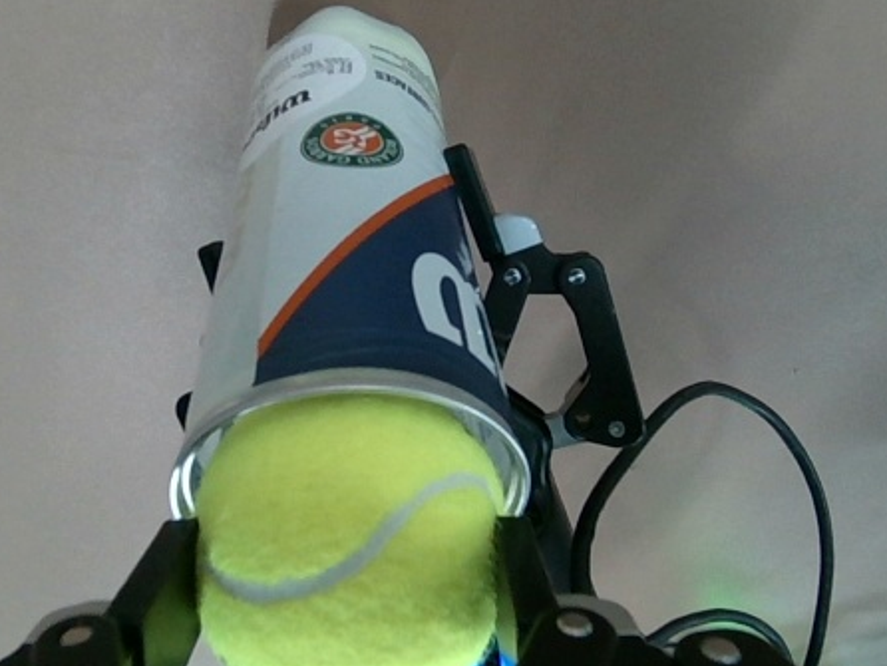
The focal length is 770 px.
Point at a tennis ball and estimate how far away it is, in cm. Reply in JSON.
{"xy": [345, 505], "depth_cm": 13.5}
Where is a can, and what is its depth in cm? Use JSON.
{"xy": [345, 285], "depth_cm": 16.8}
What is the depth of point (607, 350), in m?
0.239
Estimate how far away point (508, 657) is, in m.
0.131
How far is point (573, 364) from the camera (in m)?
0.446
